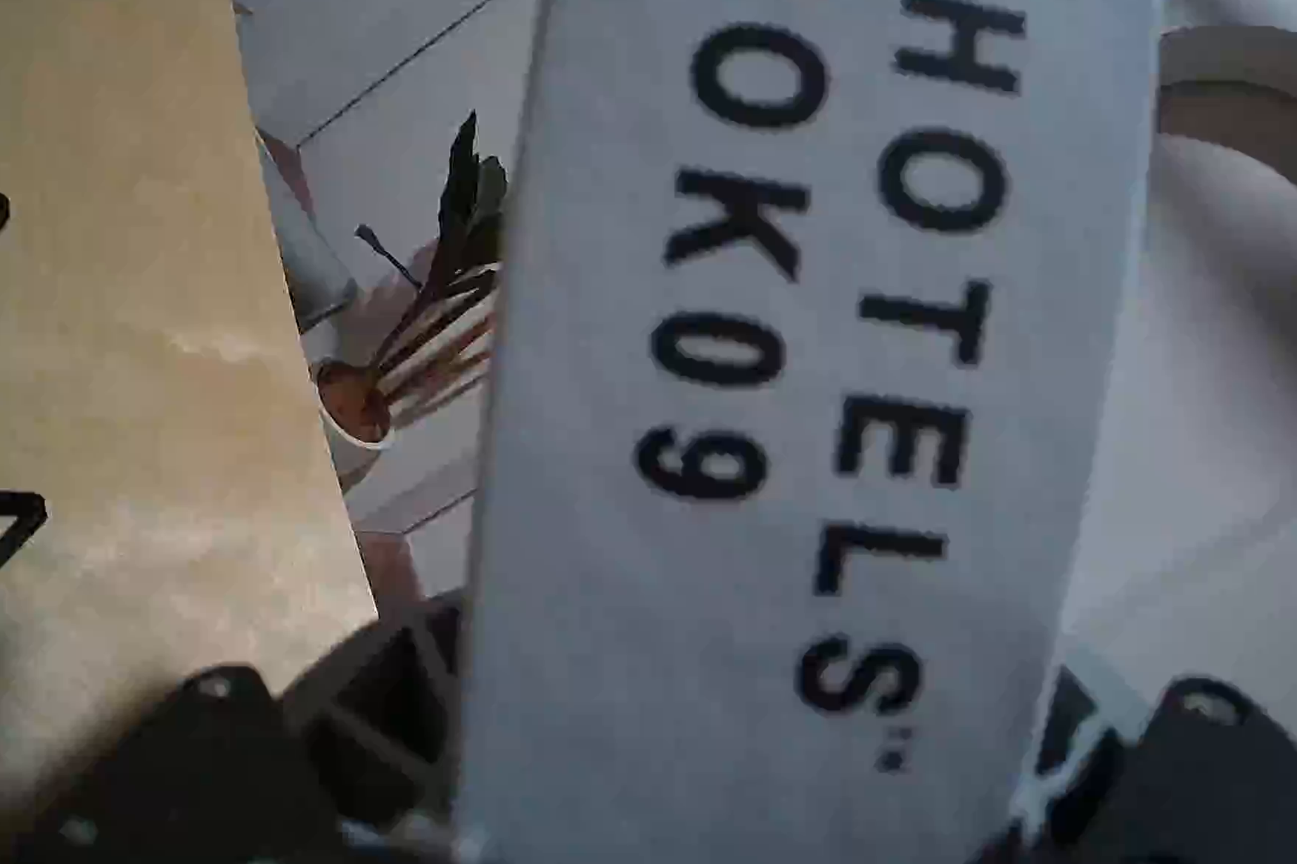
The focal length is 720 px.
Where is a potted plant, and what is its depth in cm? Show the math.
Location: (408, 377)
Endpoints: (366, 465), (474, 145)
Span in the image = √((474 - 366)² + (465 - 145)²) = 338 px
Physical span ≈ 66.8 cm
Distance = focal length · physical span / span in the image = 720 · 66.8 / 338 = 142.3 cm
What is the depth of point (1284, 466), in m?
1.144
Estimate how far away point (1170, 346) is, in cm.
125.3
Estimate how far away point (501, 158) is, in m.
1.836
